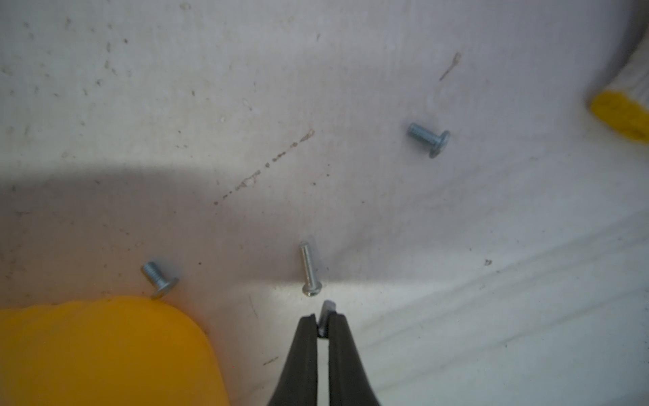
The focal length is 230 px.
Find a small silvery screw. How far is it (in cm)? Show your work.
Location: (312, 286)
Edge pixels: (309, 246), (312, 295)
Apparent size = √((312 − 309)² + (295 − 246)²) = 49 px
Real size ≈ 2.4 cm
Distance = focal length × real size / apparent size = 230 × 2.4 / 49 = 11.3 cm
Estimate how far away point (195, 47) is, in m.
0.09
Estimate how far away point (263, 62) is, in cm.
9.3
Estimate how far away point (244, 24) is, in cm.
9.0
